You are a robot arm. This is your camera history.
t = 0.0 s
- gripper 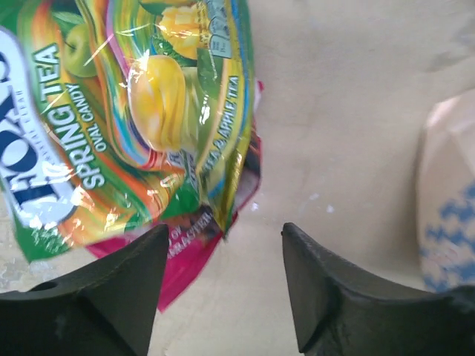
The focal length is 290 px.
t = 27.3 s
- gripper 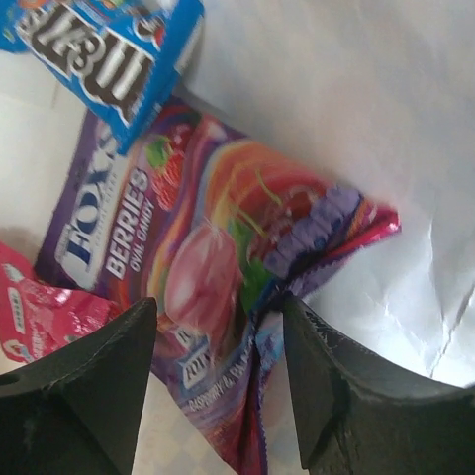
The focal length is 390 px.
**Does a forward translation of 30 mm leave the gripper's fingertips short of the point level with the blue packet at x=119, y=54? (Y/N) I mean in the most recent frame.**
Y.

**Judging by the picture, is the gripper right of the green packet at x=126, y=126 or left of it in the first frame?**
Right.

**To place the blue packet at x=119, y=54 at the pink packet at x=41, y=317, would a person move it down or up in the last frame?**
Down.

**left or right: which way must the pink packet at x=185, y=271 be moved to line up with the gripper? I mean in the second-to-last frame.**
Right.

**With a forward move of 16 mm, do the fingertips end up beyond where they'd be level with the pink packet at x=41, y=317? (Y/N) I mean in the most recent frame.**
N.

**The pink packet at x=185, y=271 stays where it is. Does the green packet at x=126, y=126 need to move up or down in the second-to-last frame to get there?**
Down.

